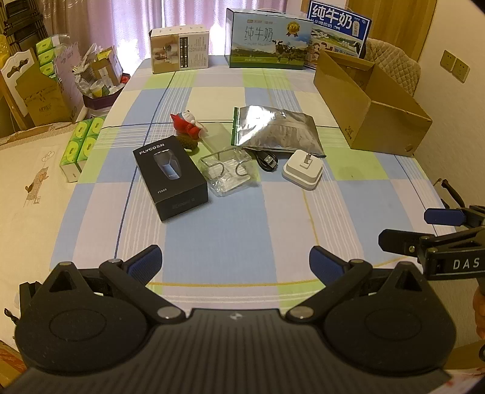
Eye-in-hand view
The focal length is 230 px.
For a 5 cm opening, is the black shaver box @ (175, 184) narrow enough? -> No.
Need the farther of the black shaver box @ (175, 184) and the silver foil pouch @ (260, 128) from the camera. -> silver foil pouch
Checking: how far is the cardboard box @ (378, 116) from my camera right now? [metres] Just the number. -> 0.390
